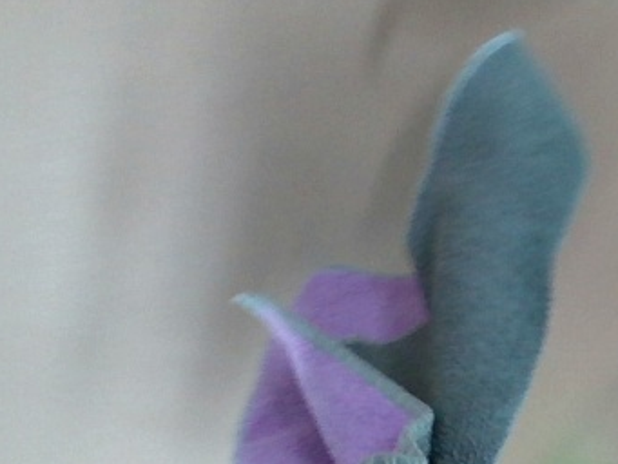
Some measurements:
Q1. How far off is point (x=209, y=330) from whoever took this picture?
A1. about 21.2 inches

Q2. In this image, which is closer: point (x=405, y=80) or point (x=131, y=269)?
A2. point (x=405, y=80)

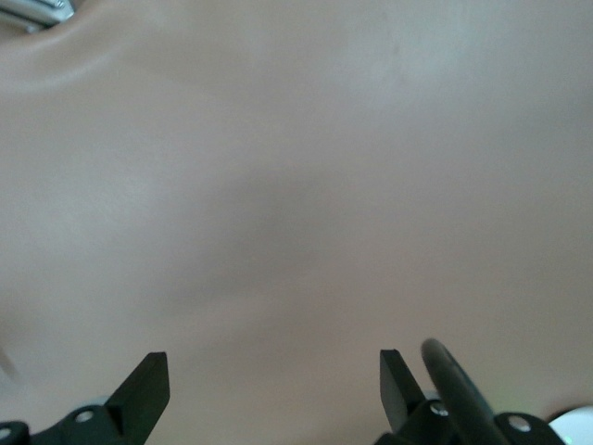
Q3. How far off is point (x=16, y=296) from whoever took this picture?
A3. about 25.6 inches

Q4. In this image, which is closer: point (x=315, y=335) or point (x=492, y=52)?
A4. point (x=492, y=52)

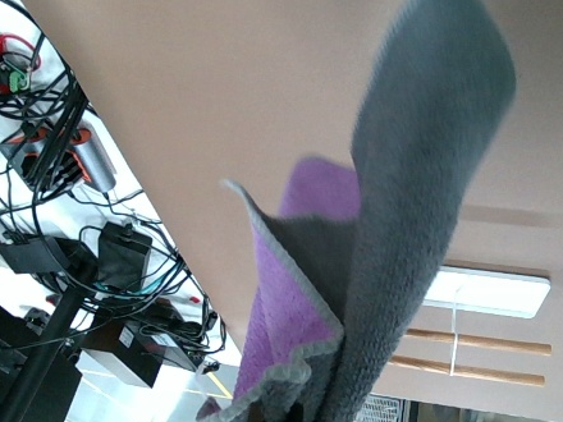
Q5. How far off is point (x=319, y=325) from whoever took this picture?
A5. about 6.4 inches

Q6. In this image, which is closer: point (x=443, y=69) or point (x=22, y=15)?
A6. point (x=443, y=69)

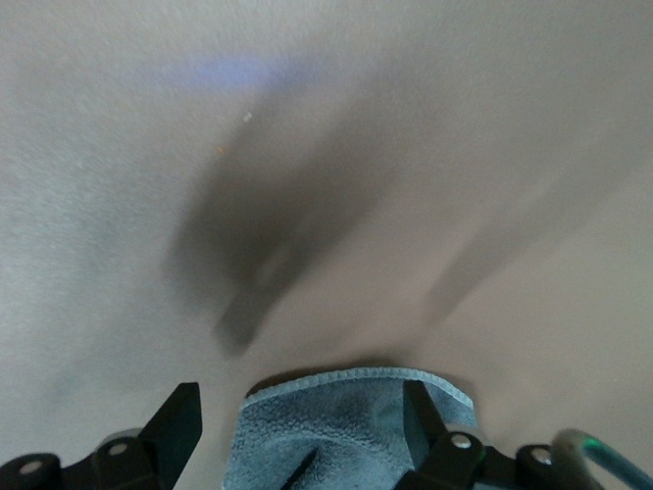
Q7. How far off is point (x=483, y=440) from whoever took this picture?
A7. about 8.7 inches

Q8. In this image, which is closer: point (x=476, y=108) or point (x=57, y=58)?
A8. point (x=57, y=58)

